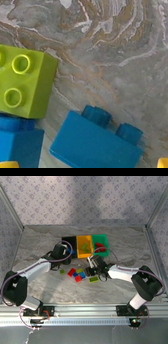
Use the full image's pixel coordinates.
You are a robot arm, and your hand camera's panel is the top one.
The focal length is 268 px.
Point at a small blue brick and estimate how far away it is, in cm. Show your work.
Location: (95, 150)
Edges: (60, 126), (134, 166)
Size in pixels = sqrt((134 - 60)^2 + (166 - 126)^2) = 84 px
True size ≈ 3.1 cm
Depth = focal length * true size / size in pixels = 268 * 3.1 / 84 = 9.9 cm
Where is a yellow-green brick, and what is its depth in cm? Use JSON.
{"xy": [3, 77], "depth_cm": 12.7}
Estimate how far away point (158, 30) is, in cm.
13.3
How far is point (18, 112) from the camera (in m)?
0.123
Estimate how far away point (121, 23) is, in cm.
13.8
